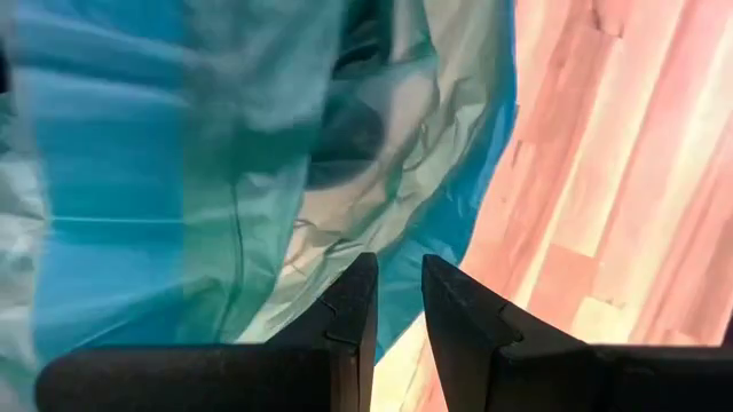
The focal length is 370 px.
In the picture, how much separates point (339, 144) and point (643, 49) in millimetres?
310

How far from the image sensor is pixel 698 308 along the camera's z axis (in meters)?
0.350

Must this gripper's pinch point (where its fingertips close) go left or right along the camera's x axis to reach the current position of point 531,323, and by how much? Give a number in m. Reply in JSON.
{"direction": "right", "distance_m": 0.019}

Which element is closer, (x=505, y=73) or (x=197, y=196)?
(x=197, y=196)

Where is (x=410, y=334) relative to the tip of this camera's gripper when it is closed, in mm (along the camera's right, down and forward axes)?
(29, 98, 238)

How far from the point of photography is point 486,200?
1.151 feet

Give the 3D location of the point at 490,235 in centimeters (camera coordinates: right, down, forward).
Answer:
(11.5, 2.4, 35.0)

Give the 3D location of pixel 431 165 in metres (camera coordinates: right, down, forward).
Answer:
(0.057, -0.041, 0.342)

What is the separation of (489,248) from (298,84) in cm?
22.9

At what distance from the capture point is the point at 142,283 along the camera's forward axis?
0.288 metres

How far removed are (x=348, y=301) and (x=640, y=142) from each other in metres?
0.395

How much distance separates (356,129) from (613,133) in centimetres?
24.7

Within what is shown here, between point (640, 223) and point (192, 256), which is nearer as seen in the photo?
point (192, 256)

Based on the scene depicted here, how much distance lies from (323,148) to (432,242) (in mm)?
130

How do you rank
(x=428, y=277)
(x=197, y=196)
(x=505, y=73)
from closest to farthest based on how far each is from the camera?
(x=428, y=277)
(x=197, y=196)
(x=505, y=73)

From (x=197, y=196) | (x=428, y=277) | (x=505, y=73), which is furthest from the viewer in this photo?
(x=505, y=73)

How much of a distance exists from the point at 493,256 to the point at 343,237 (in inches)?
5.62

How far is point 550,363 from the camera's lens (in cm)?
4.6

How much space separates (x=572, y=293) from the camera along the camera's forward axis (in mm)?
350

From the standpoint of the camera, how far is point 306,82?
318 mm

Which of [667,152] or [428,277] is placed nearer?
[428,277]

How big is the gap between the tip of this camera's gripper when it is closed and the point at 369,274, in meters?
0.022

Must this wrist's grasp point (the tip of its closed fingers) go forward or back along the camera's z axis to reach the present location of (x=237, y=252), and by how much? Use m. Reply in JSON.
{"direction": "forward", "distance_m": 0.199}

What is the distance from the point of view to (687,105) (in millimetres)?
356

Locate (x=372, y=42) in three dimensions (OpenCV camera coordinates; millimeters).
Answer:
(3, -147, 326)

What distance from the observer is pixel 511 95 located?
35.0cm

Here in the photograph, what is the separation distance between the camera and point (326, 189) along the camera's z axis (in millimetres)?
331
